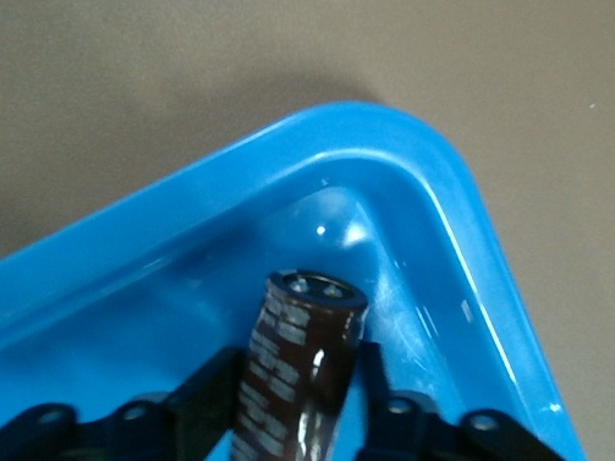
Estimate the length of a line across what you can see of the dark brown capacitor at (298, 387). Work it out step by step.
Actual span: about 2.8 cm
Edges: (242, 373), (343, 399)
Span in pixels = sqrt((343 - 242)^2 + (399 - 373)^2) = 104 px
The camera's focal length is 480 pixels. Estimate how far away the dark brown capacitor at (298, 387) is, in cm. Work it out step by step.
Distance from the camera = focal length * actual span / span in pixels = 480 * 2.8 / 104 = 12.9 cm
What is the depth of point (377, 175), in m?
0.12
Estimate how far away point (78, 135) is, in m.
0.13
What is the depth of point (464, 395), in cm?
16.4
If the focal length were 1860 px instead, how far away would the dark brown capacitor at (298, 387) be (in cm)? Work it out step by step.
Distance from the camera = focal length * actual span / span in pixels = 1860 * 2.8 / 104 = 50.1 cm
